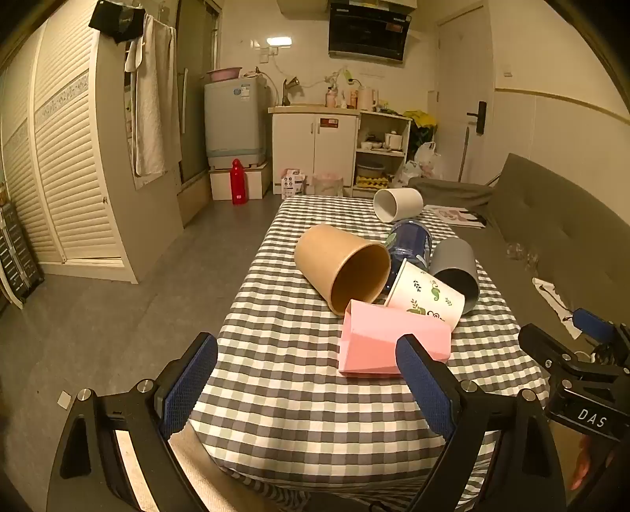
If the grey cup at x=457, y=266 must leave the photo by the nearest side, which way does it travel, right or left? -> right
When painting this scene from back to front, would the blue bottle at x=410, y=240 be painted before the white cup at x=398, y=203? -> no
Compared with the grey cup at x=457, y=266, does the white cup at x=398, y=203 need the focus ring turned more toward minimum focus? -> no
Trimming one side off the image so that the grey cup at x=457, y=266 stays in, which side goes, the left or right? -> left
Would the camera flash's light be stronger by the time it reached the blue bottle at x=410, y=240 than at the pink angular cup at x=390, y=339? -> no
